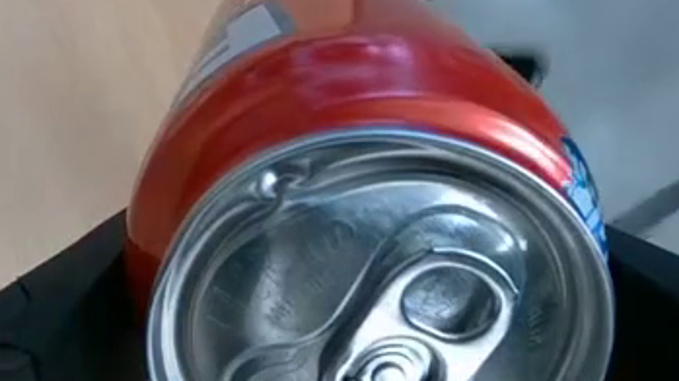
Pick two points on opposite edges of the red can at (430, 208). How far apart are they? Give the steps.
True span ≈ 5.8 cm
Edge pixels: (131, 205), (598, 210)
Span in pixels = √((598 - 131)² + (210 - 205)²) = 467 px
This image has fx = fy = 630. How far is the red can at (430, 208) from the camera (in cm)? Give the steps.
Distance from the camera = focal length × true span / span in pixels = 630 × 5.8 / 467 = 7.8 cm
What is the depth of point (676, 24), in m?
1.451
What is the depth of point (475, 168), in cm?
7.3
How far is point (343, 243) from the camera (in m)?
0.074
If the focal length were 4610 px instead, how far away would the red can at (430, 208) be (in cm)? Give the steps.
Distance from the camera = focal length × true span / span in pixels = 4610 × 5.8 / 467 = 57.3 cm
